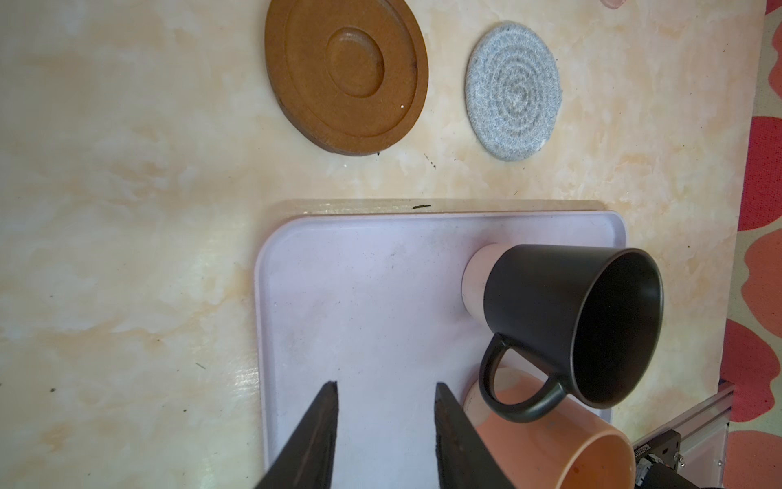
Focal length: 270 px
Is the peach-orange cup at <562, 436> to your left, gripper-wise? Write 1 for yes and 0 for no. 0
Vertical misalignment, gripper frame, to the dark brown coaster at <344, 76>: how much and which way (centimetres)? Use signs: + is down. -9.6
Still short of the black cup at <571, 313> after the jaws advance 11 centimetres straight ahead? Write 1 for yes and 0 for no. 0
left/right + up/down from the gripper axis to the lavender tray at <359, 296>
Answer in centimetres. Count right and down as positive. -1.7, 3.8
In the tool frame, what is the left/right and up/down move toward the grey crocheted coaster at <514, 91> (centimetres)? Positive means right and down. 11.4, -8.9
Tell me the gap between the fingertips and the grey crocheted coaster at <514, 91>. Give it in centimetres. 24.8
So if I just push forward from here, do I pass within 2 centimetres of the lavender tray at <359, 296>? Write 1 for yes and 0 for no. 0
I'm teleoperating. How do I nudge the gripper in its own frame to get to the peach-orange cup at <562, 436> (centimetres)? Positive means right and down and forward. 11.5, 9.7, 4.2
